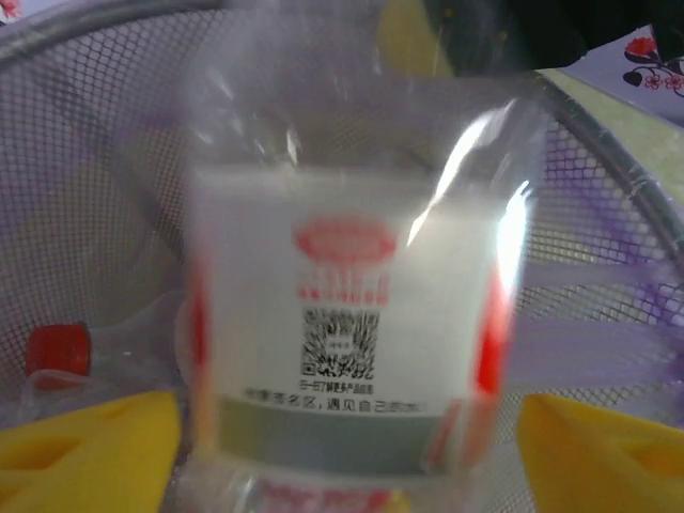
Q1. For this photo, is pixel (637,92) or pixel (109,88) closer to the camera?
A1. pixel (109,88)

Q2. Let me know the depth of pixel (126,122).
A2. 18.1cm

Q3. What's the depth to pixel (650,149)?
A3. 47.1cm

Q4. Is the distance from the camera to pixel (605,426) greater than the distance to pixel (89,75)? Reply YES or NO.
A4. NO

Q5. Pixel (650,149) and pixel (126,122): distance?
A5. 53.3cm

